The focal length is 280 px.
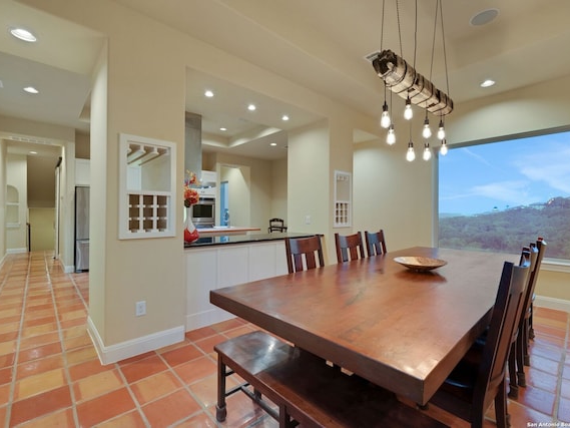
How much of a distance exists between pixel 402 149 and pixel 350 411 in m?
4.55

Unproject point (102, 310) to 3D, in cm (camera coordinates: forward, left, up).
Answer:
(226, 146, -77)

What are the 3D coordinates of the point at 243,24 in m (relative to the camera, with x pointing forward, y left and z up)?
(2.42, 0.35, 1.65)

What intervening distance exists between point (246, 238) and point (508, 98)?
398 centimetres

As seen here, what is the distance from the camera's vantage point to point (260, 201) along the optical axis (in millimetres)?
8212

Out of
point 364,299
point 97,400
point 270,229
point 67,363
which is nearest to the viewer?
point 364,299

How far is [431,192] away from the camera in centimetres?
443

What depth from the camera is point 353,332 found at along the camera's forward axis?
100 cm

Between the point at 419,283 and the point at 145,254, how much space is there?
2.13m

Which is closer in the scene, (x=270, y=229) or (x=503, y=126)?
(x=503, y=126)

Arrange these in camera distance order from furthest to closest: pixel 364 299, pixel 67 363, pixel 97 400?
1. pixel 67 363
2. pixel 97 400
3. pixel 364 299

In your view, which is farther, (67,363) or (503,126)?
(503,126)

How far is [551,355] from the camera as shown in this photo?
2.26m

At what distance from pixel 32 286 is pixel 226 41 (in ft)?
15.4

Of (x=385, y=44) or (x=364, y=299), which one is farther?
(x=385, y=44)

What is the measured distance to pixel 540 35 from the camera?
2.62m

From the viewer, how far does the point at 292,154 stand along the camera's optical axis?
4.60 meters

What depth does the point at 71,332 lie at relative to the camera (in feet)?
9.09

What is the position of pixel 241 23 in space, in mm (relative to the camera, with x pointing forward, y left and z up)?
(2405, 369, 1652)

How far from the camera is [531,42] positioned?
268 cm

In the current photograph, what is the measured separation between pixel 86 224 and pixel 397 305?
5.96 metres

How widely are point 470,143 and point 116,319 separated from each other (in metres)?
4.93

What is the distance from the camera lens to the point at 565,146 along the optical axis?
335 centimetres
